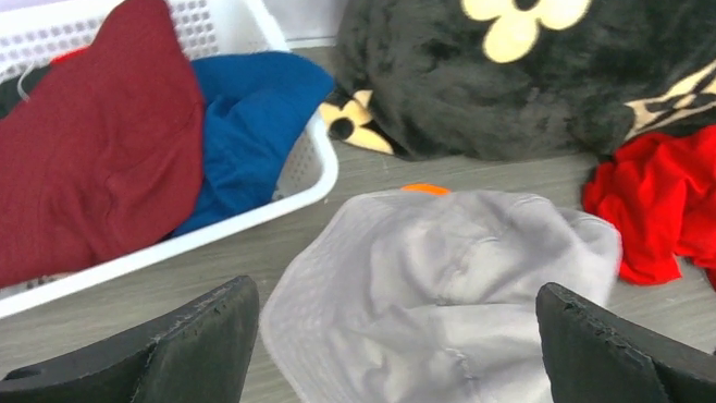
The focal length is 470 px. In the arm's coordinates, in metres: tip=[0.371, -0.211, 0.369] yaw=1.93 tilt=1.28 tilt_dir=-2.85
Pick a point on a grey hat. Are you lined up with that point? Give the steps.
Grey hat: pixel (397, 324)
Where the gripper would land if lowered straight down: (344, 357)
Offset right in the picture ≈ 0.023 m
Offset up in the picture ≈ 0.013 m
Picture right, in the arm's axes = (cos(yaw), sin(yaw)) = (cos(1.93), sin(1.93)) = (-0.352, 0.936)
Picture up, in the arm's axes = (-sin(yaw), cos(yaw)) = (-0.936, -0.352)
Move = offset right × picture right + offset up × picture up = 0.023 × (-0.352, 0.936) + 0.013 × (-0.936, -0.352) = (-0.020, 0.017) m
Goal = tip + move = (0.371, -0.211) + (-0.020, 0.017) = (0.351, -0.194) m
Length of the move = √((-0.020)² + 0.017²) = 0.026 m
Lined up (within 0.02 m)? 0.026 ≥ 0.02, so no
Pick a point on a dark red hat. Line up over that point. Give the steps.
Dark red hat: pixel (81, 172)
Where the gripper would land if lowered straight down: (344, 357)
Offset right in the picture ≈ -0.213 m
Offset up in the picture ≈ 0.153 m
Picture right, in the arm's axes = (cos(yaw), sin(yaw)) = (cos(1.93), sin(1.93)) = (-0.352, 0.936)
Picture up, in the arm's axes = (-sin(yaw), cos(yaw)) = (-0.936, -0.352)
Move = offset right × picture right + offset up × picture up = -0.213 × (-0.352, 0.936) + 0.153 × (-0.936, -0.352) = (-0.068, -0.253) m
Goal = tip + move = (0.371, -0.211) + (-0.068, -0.253) = (0.303, -0.464) m
Length of the move = √((-0.068)² + (-0.253)²) = 0.262 m
Already lined up (within 0.02 m)? 0.262 ≥ 0.02, so no
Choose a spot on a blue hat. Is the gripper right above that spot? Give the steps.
Blue hat: pixel (266, 89)
Where the gripper would land if lowered straight down: (344, 357)
Offset right in the picture ≈ -0.076 m
Offset up in the picture ≈ 0.245 m
Picture right, in the arm's axes = (cos(yaw), sin(yaw)) = (cos(1.93), sin(1.93)) = (-0.352, 0.936)
Picture up, in the arm's axes = (-sin(yaw), cos(yaw)) = (-0.936, -0.352)
Move = offset right × picture right + offset up × picture up = -0.076 × (-0.352, 0.936) + 0.245 × (-0.936, -0.352) = (-0.203, -0.157) m
Goal = tip + move = (0.371, -0.211) + (-0.203, -0.157) = (0.168, -0.368) m
Length of the move = √((-0.203)² + (-0.157)²) = 0.257 m
Lined up (within 0.02 m)? 0.257 ≥ 0.02, so no
